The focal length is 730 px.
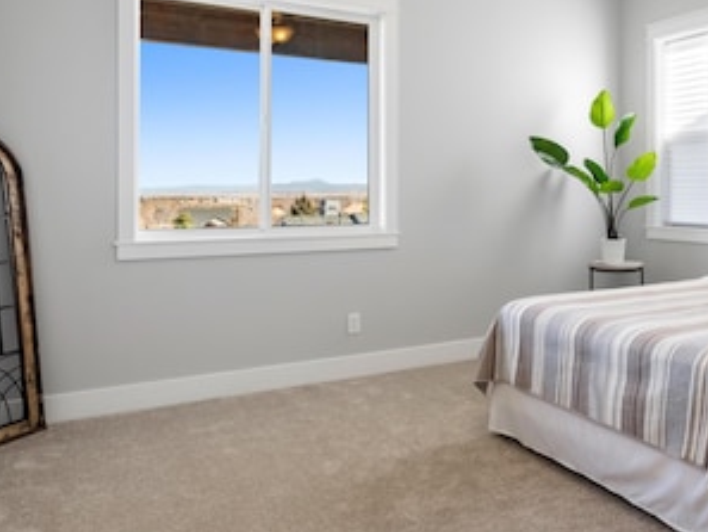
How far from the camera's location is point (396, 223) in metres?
4.81

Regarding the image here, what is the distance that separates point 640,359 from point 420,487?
1021mm

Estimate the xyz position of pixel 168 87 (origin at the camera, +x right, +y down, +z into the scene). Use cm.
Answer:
(-104, -104, 442)

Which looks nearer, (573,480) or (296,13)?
(573,480)

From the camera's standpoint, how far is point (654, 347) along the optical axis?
2.54m

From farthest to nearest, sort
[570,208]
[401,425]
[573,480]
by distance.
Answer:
[570,208], [401,425], [573,480]

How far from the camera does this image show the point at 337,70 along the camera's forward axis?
4.78 meters

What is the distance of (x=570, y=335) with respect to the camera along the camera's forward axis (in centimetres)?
295

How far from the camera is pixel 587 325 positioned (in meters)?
2.91

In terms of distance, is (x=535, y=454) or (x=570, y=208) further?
(x=570, y=208)

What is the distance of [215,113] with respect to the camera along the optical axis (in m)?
4.54

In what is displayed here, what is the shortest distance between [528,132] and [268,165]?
1865 mm

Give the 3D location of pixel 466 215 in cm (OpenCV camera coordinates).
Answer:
(79, -35, 499)

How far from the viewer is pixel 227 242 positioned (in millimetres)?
4426

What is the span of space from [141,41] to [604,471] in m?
3.36

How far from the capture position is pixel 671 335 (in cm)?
257

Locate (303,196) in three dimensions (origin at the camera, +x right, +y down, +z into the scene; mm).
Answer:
(-291, -451, 4769)

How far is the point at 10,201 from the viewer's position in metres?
3.94

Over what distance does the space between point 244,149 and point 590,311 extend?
2.44 meters

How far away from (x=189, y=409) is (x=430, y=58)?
2.60 m

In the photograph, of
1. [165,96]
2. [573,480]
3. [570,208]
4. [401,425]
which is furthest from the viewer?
[570,208]

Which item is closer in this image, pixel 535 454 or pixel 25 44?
pixel 535 454

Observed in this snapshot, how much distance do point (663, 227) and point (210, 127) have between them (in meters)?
3.23
